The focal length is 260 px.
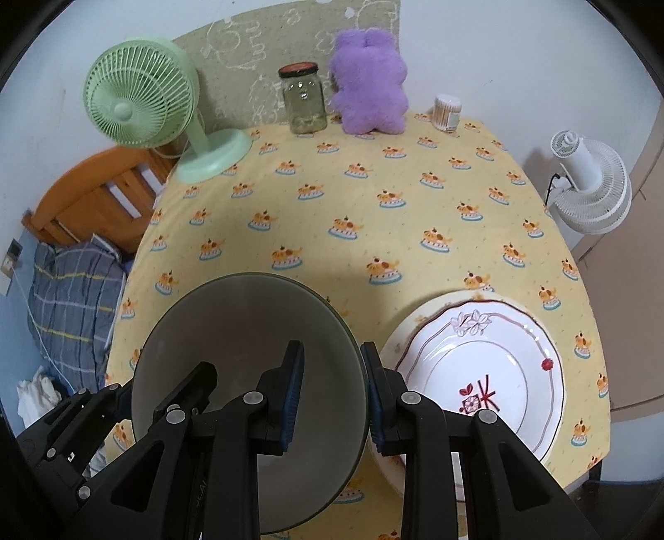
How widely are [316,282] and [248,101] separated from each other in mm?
448

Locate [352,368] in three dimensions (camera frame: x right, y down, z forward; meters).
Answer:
(0.009, 0.033, 0.097)

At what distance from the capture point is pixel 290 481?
0.10 metres

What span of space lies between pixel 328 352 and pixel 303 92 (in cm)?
43.5

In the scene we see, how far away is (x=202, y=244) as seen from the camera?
0.33 meters

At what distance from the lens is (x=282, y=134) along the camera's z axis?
0.44m

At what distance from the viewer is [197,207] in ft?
1.22

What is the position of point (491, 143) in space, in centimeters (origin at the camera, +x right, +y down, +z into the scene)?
(33.2, -29.0, 39.1)

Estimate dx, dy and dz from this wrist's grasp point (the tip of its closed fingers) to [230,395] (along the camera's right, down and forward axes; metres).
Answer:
(-0.064, 0.033, 0.012)

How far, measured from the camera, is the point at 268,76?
0.38 meters

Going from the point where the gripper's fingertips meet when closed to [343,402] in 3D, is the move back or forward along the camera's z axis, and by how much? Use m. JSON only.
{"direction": "back", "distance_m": 0.028}

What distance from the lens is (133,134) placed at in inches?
10.01

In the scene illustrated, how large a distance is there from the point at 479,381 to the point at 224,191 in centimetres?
43.8

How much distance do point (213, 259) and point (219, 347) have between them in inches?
8.14

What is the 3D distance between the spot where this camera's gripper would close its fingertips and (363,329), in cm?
13.1

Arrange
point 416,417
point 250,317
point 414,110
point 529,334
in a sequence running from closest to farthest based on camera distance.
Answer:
point 416,417 < point 250,317 < point 529,334 < point 414,110

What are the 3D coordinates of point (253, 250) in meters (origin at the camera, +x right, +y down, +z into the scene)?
(-0.098, -0.044, 0.316)

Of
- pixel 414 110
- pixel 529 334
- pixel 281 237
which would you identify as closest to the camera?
pixel 529 334

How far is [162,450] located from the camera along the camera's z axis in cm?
5.4

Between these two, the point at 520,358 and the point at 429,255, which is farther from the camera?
the point at 429,255

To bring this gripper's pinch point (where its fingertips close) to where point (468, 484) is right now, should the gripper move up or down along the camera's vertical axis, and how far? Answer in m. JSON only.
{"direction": "down", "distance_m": 0.027}

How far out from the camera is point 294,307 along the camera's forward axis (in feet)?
0.41

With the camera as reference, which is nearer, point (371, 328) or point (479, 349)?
point (479, 349)

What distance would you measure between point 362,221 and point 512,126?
0.57m

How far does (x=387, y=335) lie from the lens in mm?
249

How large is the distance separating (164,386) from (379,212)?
0.31 m

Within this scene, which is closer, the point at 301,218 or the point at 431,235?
the point at 431,235
